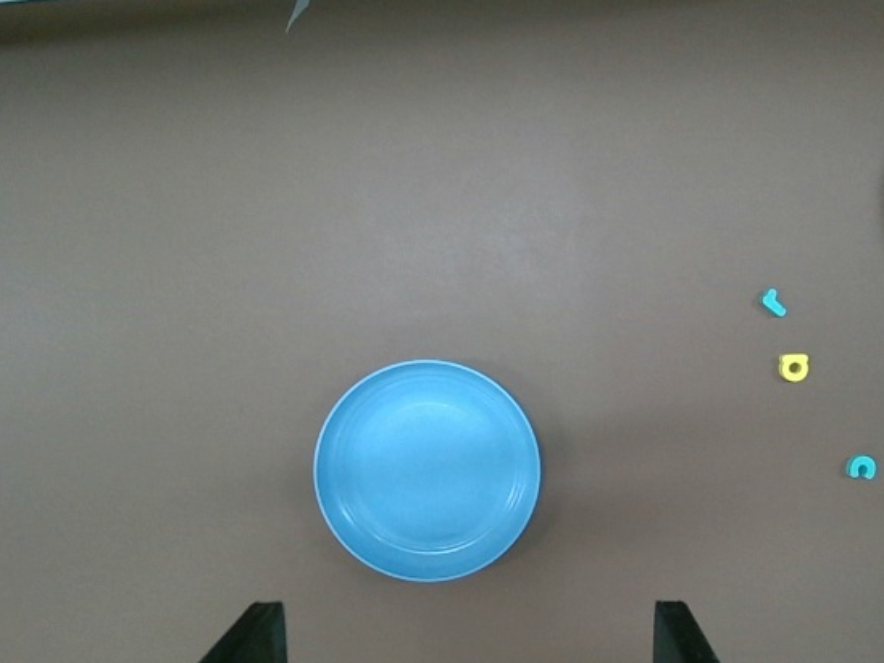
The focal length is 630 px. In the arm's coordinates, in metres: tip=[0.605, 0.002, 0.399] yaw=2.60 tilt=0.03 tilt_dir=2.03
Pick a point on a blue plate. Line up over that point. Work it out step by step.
Blue plate: at (428, 470)
Where the gripper would land: (488, 400)
Offset right in the image ≈ -0.056 m
Offset up in the image ≈ -0.063 m
Image right, in the arm's axes = (cos(yaw), sin(yaw)) = (cos(2.60), sin(2.60)) = (-0.857, 0.516)
Image up, in the arm's axes = (-sin(yaw), cos(yaw)) = (-0.516, -0.857)
Move = offset right × image right + offset up × image up = -0.056 × (-0.857, 0.516) + (-0.063) × (-0.516, -0.857) = (0.081, 0.025) m
New position = tip + move = (0.605, 0.002) + (0.081, 0.025) = (0.686, 0.027) m
Length of the move = √(0.081² + 0.025²) = 0.085 m
Lined up before the move (within 0.02 m)? 0.085 ≥ 0.02, so no
